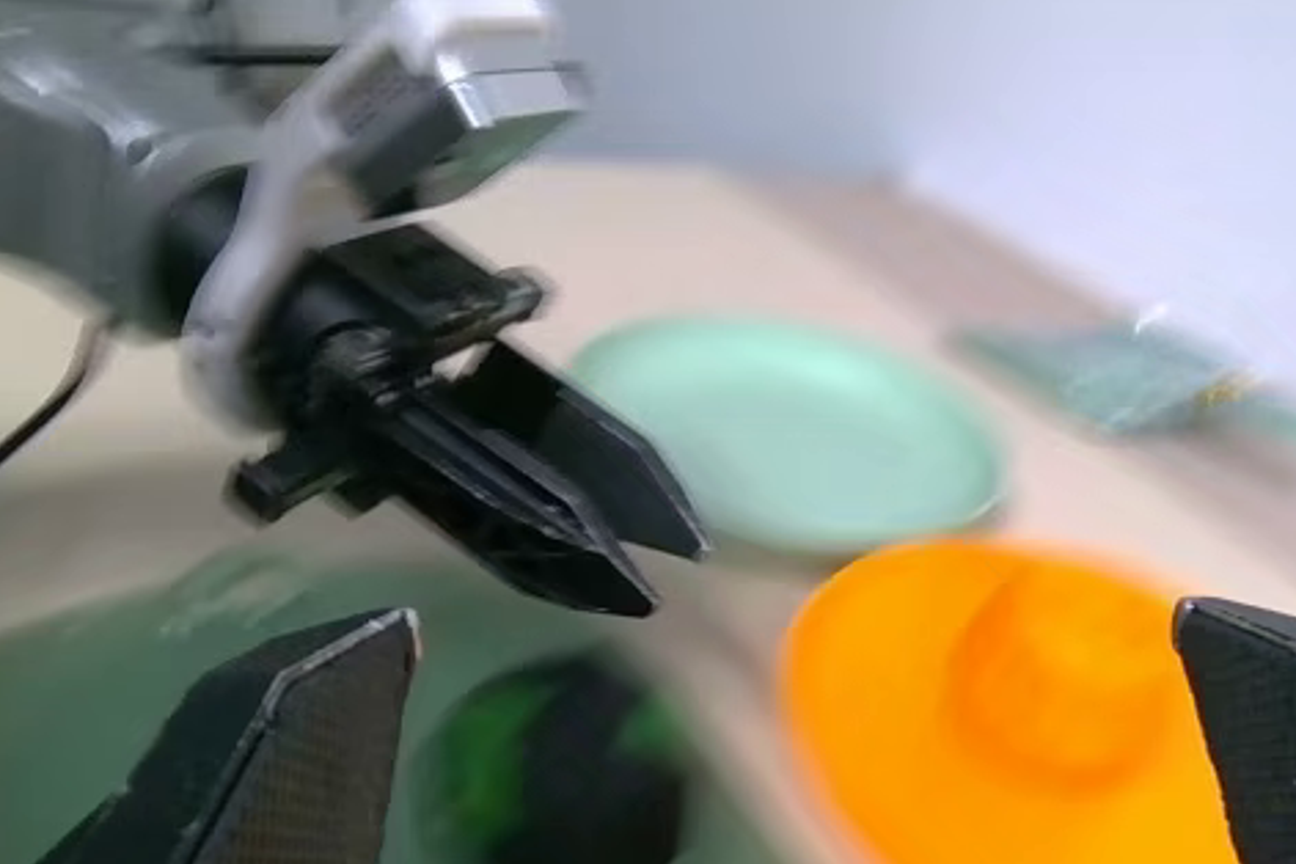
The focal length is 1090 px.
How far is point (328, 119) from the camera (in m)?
0.22
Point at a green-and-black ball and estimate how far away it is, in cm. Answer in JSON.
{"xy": [562, 763], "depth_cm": 23.3}
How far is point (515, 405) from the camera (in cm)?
29.2
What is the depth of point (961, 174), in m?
0.83
